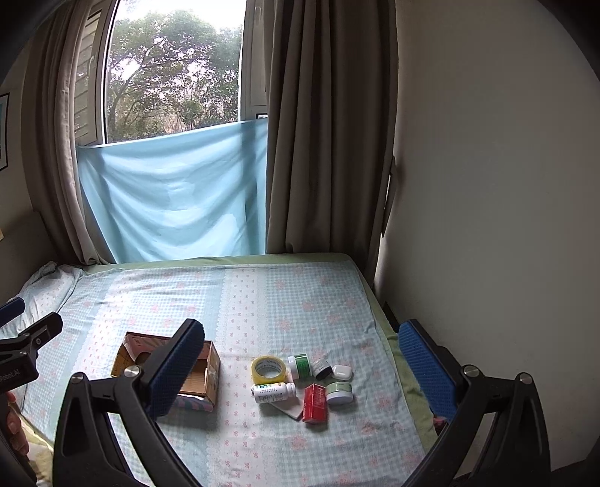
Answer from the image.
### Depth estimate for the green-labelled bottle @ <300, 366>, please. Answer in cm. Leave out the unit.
56.7

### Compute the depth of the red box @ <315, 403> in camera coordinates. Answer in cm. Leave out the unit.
49.1

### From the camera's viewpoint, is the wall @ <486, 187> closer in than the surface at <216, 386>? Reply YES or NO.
YES.

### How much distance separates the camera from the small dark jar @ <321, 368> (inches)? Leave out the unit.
22.6

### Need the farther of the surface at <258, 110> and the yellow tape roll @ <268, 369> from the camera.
surface at <258, 110>

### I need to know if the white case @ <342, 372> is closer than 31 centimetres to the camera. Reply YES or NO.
NO.

